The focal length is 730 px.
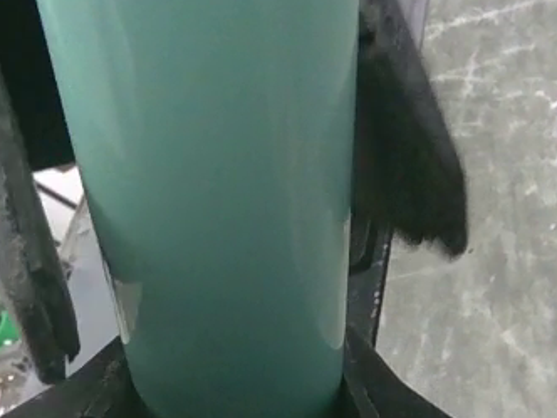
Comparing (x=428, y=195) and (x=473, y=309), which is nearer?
(x=428, y=195)

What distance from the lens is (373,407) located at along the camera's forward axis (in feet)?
0.308

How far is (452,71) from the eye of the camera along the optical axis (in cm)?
56.2

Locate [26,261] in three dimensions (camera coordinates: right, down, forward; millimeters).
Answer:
(-28, 6, 81)

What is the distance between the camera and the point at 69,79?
7.7cm

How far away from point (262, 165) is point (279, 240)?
11mm

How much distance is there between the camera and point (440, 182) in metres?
0.089

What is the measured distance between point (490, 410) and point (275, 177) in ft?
1.085

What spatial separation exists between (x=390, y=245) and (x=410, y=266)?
0.098 ft

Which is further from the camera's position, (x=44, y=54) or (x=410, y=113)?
(x=44, y=54)

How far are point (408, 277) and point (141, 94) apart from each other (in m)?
0.414

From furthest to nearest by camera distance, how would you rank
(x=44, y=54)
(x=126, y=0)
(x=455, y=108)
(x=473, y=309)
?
(x=455, y=108) > (x=473, y=309) > (x=44, y=54) > (x=126, y=0)

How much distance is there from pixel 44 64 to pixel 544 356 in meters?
0.305

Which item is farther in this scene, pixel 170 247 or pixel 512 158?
pixel 512 158

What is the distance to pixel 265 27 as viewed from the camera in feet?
0.225

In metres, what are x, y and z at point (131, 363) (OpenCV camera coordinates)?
(-0.021, 0.022, 0.104)

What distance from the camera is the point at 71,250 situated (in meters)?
0.941

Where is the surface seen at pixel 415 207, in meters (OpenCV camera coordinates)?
(0.017, 0.000, 0.093)

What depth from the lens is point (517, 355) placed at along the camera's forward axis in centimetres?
37.9

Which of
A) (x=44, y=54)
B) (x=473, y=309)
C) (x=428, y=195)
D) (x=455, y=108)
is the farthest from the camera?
(x=455, y=108)

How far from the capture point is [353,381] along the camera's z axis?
105 mm

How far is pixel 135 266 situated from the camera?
89 millimetres
